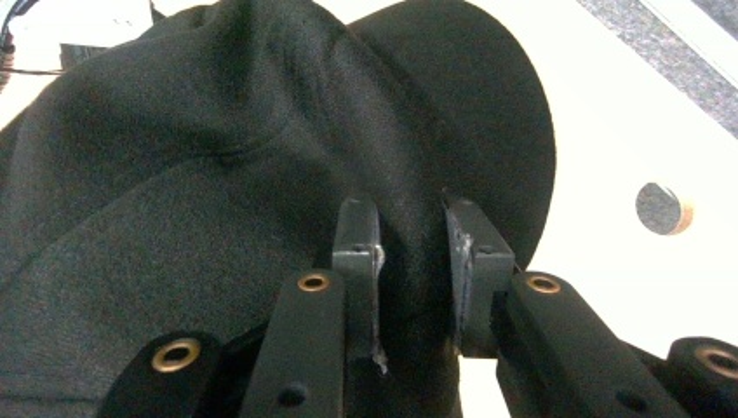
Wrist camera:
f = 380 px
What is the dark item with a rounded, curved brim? It appears to be a black cap.
Which of the spot at pixel x=289, y=258 or the black fabric at x=261, y=131 is the shorter distance from the camera? the spot at pixel x=289, y=258
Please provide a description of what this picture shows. The two jaws of a robotic gripper are positioned over a black cap that rests on a white surface with a round hole in it.
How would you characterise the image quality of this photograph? Grainy and slightly soft.
How far away does the spot at pixel x=401, y=298 sit from the point where this was shot (cm)? Don't use digits. nine centimetres
which is deeper the spot at pixel x=75, y=321 or the spot at pixel x=594, y=152 the spot at pixel x=594, y=152
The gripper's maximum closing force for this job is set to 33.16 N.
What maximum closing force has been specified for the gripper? The maximum closing force is set to 33.16 N.
Tell me if the spot at pixel x=517, y=284 is farther away than the spot at pixel x=124, y=169. nope
